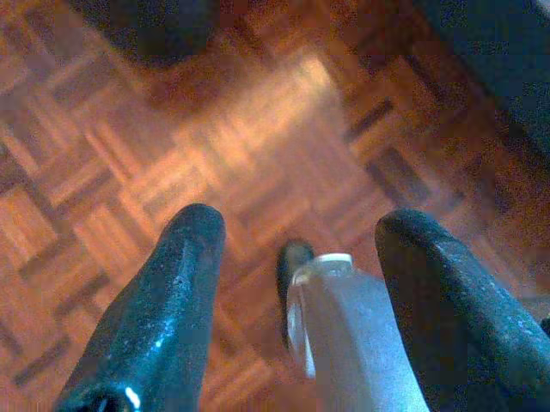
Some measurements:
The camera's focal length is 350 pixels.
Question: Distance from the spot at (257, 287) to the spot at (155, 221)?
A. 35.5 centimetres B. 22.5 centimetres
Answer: B

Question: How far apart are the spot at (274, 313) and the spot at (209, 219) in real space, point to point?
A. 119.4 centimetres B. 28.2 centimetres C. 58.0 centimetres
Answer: C

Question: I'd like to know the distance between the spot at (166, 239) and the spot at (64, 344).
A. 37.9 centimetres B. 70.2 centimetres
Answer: B

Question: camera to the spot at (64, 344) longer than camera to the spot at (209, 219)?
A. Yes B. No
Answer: A

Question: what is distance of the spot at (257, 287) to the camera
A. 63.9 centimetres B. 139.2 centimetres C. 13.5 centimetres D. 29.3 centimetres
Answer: A

